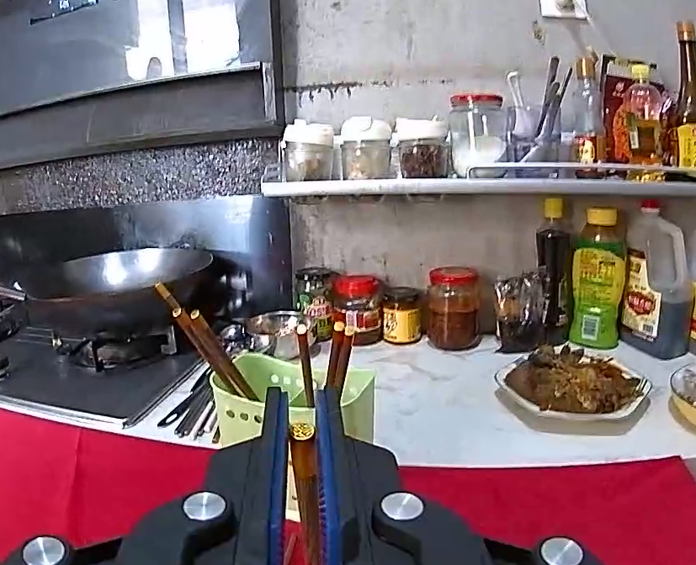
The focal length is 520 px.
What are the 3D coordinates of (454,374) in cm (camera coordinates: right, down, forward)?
(16.6, 14.2, 78.7)

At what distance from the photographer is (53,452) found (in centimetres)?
54.0

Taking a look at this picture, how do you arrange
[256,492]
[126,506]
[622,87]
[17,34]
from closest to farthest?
[256,492] → [126,506] → [622,87] → [17,34]

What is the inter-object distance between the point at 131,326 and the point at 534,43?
832mm

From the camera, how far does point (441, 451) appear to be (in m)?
0.575

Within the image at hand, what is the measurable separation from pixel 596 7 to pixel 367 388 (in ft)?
2.600

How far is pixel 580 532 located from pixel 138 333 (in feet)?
2.289

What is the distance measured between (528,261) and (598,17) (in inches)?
18.54

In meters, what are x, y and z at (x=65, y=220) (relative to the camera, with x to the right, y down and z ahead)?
(-0.631, -0.139, 1.035)

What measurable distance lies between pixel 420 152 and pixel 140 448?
1.926ft

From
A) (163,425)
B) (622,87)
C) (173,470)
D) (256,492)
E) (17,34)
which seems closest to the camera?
(256,492)

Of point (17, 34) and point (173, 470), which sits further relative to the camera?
point (17, 34)

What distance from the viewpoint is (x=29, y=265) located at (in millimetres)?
1084

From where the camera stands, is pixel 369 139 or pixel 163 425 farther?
pixel 369 139

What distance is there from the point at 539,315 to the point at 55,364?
845 millimetres

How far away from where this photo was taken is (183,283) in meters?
0.771

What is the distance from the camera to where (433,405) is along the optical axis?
691 millimetres

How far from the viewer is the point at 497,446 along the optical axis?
1.896 ft

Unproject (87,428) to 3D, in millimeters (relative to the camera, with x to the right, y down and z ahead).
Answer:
(-343, 197, 608)

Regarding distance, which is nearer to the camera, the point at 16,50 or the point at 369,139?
the point at 369,139

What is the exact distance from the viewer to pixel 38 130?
959 mm

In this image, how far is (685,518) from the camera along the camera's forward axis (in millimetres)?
392

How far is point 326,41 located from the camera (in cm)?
86.2
